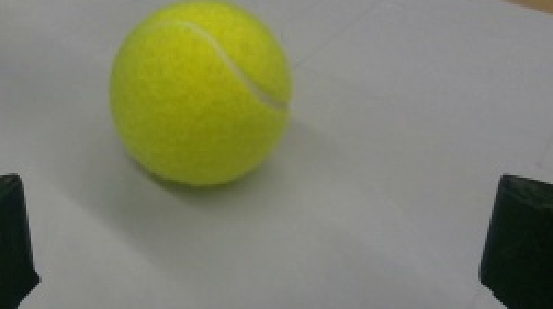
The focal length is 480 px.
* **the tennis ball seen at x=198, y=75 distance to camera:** 14.3cm
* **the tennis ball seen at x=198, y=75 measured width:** 6.0cm
